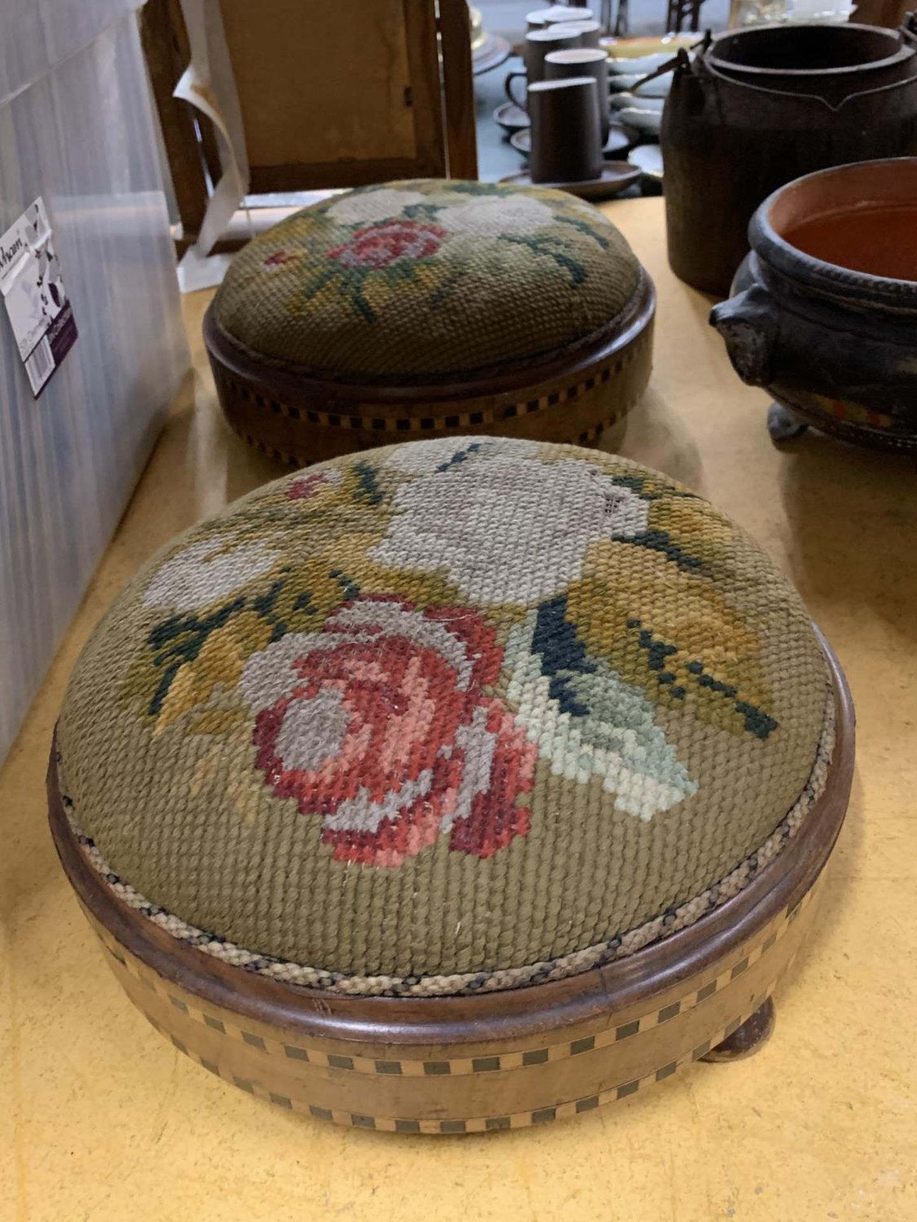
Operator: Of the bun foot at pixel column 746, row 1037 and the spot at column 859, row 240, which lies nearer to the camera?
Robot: The nearer one is the bun foot at pixel column 746, row 1037.
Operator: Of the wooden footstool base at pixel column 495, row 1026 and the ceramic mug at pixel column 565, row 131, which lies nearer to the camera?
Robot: The nearer one is the wooden footstool base.
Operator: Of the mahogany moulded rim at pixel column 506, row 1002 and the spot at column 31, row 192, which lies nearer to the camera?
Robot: The nearer one is the mahogany moulded rim at pixel column 506, row 1002.
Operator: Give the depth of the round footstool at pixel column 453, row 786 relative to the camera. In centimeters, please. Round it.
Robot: It's roughly 61 cm from the lens.
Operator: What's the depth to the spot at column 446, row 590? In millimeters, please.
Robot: About 685 mm.
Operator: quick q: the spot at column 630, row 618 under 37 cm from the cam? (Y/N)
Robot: N
